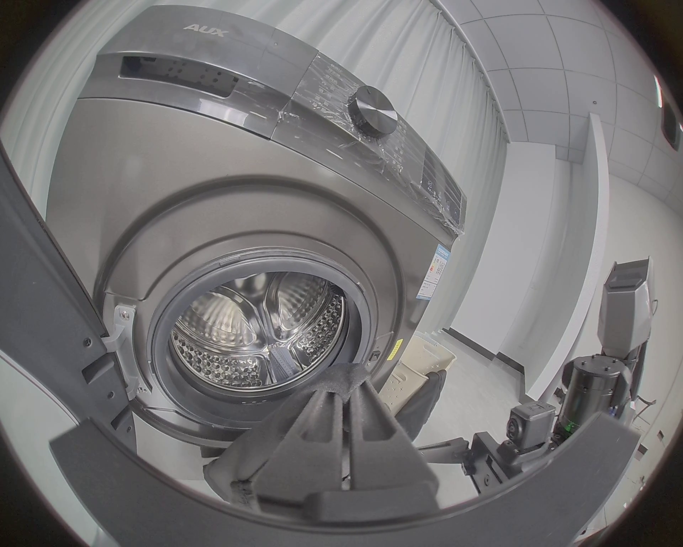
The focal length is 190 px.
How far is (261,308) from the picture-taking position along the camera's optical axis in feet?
1.650

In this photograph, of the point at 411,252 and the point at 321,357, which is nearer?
the point at 411,252

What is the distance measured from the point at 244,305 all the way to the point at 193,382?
0.870ft

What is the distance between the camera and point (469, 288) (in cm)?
201.9

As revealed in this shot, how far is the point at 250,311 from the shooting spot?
1.611 feet

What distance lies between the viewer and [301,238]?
0.197m

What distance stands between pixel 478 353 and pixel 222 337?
2605 mm

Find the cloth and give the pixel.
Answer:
(284, 427)

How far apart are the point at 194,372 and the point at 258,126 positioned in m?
0.366

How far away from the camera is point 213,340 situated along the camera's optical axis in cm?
43.2

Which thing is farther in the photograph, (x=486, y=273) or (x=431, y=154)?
(x=486, y=273)

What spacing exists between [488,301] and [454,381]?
4.024 feet

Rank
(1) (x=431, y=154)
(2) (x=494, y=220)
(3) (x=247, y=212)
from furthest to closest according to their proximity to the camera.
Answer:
1. (2) (x=494, y=220)
2. (1) (x=431, y=154)
3. (3) (x=247, y=212)

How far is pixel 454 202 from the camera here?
0.304 m

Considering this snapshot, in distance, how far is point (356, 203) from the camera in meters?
0.202

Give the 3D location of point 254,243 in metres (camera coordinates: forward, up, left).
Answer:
(0.172, 0.030, 0.086)

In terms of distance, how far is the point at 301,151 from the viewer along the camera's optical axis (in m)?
0.151

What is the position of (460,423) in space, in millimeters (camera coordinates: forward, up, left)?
(728, -837, -667)
